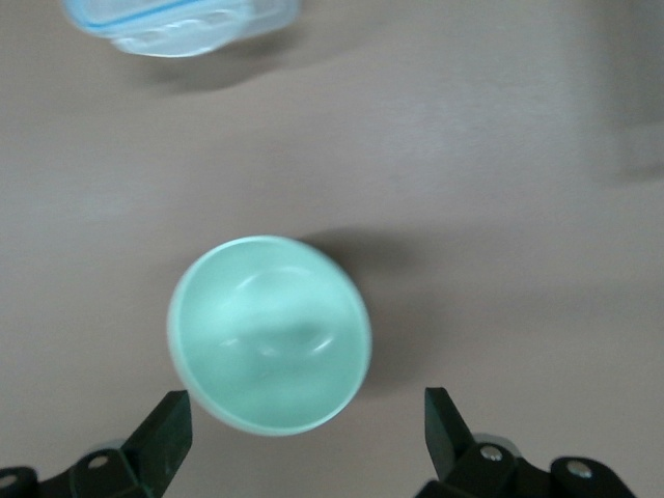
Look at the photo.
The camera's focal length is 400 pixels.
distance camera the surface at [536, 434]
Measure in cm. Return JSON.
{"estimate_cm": 28.7}

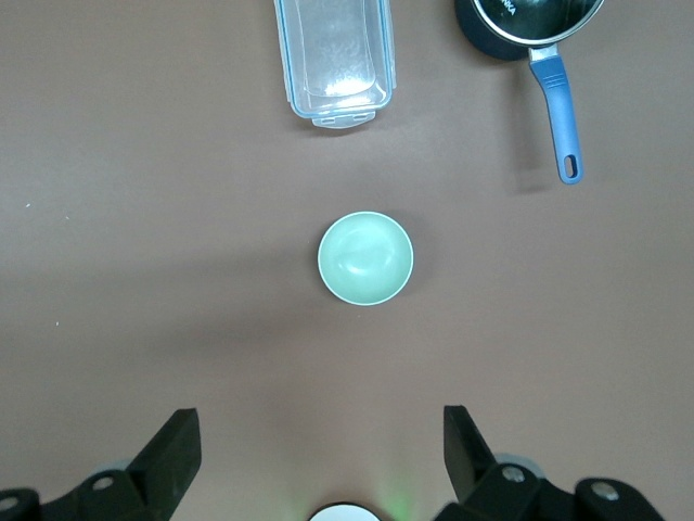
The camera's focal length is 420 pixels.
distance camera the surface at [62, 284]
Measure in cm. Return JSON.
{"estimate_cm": 64.4}

